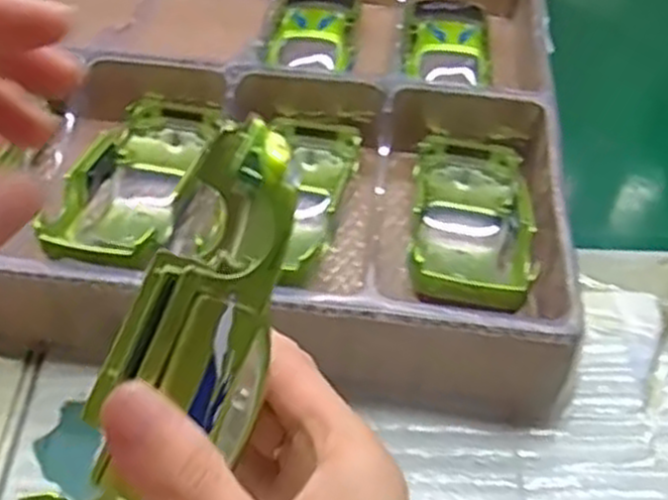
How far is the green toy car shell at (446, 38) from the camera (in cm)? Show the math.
Opposite edges: (446, 1), (446, 84)
Physical size ≈ 4.9 cm
Size in the image = 84 - 1 = 83 px
Focal length ≈ 810 px
Depth = focal length · physical size / size in the image = 810 · 4.9 / 83 = 47.8 cm
